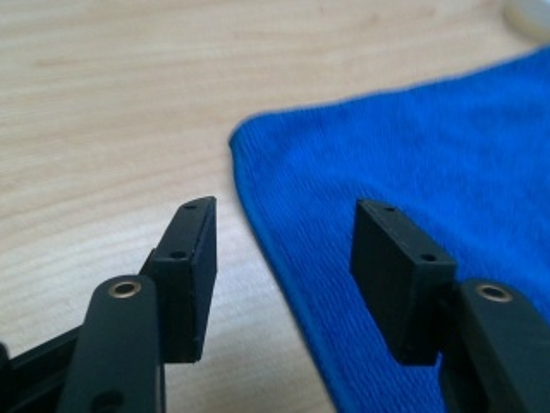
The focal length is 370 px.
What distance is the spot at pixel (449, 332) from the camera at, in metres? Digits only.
0.072
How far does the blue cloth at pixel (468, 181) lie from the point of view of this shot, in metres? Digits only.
0.170
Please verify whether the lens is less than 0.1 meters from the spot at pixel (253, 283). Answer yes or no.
no
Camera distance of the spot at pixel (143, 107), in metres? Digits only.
0.190
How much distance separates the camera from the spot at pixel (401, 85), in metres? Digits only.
0.209
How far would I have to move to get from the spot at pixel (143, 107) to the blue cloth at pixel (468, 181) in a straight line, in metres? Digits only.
0.160
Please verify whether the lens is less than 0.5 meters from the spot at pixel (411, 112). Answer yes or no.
yes
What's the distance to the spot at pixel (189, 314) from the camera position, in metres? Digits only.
0.074
